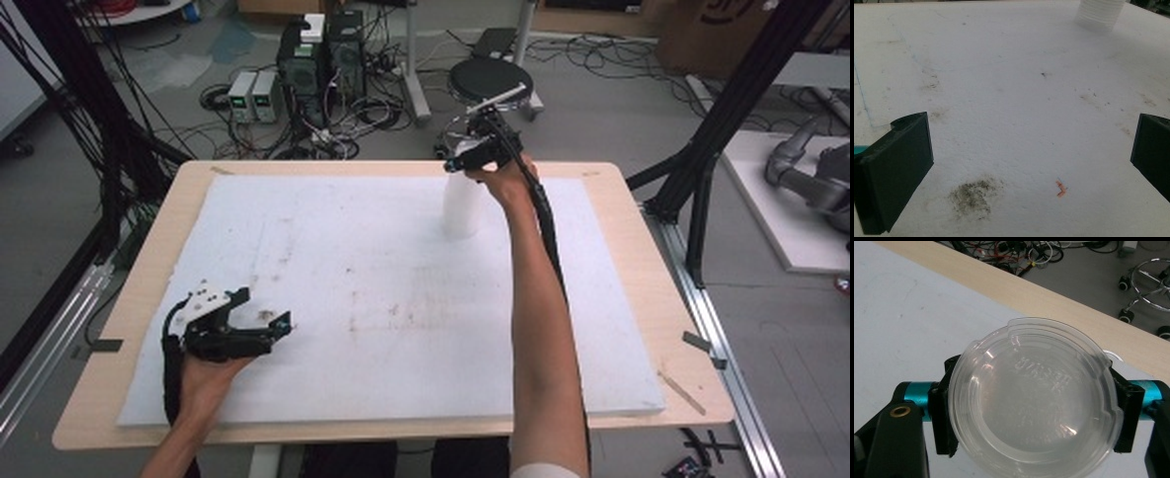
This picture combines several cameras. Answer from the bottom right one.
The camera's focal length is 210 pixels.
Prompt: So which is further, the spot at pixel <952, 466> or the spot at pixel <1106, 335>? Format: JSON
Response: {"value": "spot at pixel <1106, 335>"}

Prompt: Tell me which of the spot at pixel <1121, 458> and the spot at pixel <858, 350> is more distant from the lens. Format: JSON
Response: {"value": "spot at pixel <858, 350>"}

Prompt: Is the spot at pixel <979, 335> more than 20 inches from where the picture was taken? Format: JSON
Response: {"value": false}

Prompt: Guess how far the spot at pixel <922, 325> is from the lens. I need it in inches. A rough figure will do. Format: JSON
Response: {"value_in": 11}

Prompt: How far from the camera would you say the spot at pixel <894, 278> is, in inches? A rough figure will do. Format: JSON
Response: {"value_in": 13}

